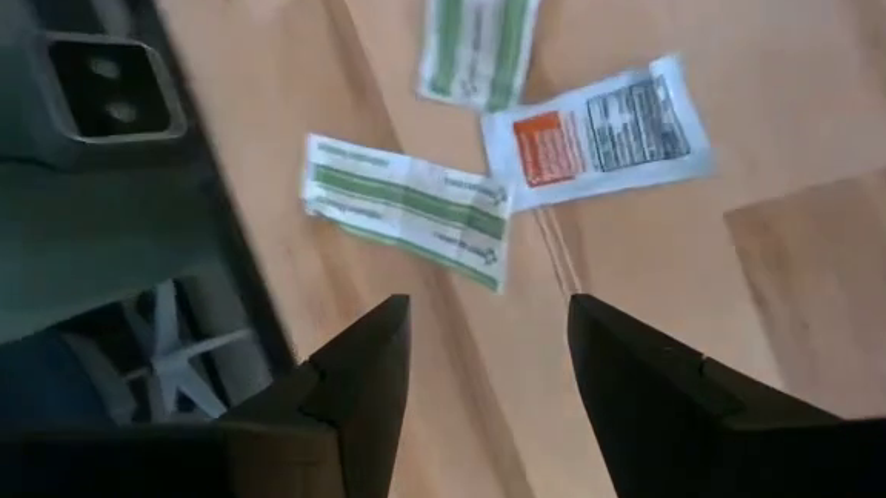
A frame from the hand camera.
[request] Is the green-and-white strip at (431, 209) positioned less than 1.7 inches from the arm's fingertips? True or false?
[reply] False
